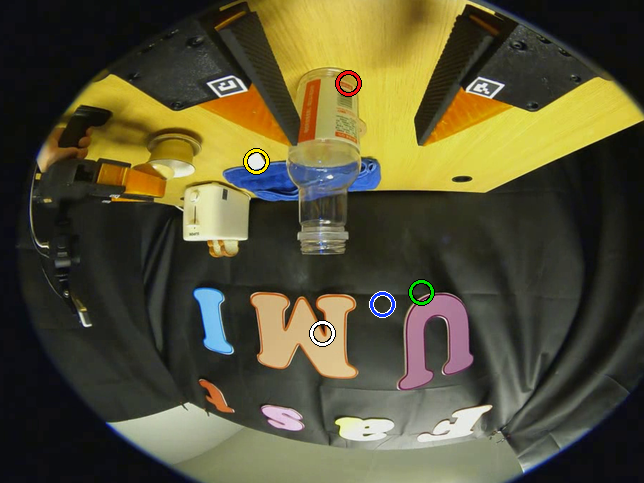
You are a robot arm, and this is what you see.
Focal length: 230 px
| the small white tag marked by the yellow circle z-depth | 36.5 cm |
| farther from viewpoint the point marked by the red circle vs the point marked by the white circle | The point marked by the white circle |
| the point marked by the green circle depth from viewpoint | 55.5 cm |
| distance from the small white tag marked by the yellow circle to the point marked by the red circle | 25.5 cm |
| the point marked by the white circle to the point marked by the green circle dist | 31.1 cm |
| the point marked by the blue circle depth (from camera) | 57.0 cm |
